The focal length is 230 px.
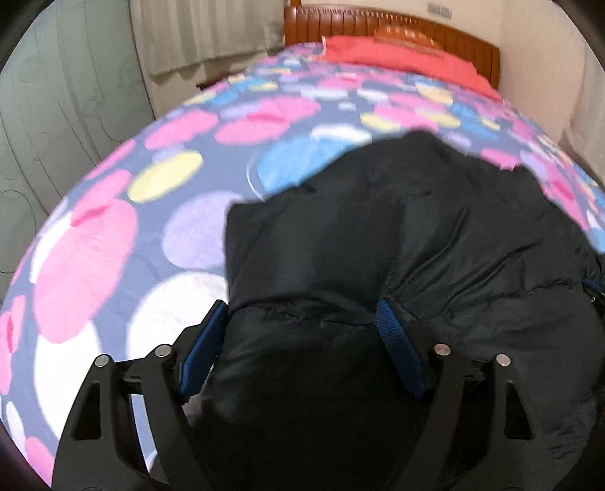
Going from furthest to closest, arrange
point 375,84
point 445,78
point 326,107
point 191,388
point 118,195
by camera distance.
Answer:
point 445,78, point 375,84, point 326,107, point 118,195, point 191,388

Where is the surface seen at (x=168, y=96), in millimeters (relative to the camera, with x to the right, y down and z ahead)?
(-1185, -1295, 1485)

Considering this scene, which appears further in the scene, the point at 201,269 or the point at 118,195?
the point at 118,195

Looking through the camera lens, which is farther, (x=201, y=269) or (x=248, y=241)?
(x=201, y=269)

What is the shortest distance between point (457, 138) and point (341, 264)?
0.356 m

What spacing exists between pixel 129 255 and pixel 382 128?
342 millimetres

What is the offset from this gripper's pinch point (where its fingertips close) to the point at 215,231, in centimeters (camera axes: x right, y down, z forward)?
(-6.6, -4.5, 3.7)

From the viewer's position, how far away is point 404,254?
0.106 meters

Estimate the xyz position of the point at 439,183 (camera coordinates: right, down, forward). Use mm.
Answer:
(91, -41, 134)

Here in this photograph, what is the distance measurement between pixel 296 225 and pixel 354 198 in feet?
0.116

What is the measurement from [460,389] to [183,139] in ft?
1.306

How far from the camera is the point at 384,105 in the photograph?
1.225 feet

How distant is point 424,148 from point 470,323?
0.141 metres

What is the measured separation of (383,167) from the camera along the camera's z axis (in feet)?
0.493

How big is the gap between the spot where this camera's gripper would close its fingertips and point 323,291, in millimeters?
34

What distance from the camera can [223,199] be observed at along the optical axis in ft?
0.631

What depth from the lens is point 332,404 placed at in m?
0.074

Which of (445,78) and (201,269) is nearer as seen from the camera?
(201,269)

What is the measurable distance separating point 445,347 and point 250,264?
9.3cm

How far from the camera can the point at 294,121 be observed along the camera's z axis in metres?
0.312

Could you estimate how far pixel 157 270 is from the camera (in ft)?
0.472

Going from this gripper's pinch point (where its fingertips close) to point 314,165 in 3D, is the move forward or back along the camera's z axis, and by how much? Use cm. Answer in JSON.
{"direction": "forward", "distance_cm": 9.3}

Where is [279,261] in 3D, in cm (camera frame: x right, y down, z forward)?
(-1.1, 0.8, 10.7)

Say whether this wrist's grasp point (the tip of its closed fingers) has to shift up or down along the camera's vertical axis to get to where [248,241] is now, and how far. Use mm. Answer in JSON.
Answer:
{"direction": "up", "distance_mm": 37}

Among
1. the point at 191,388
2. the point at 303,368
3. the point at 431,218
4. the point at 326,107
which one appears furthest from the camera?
the point at 326,107

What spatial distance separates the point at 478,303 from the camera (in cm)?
9.8

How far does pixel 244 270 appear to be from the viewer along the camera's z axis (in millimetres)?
112
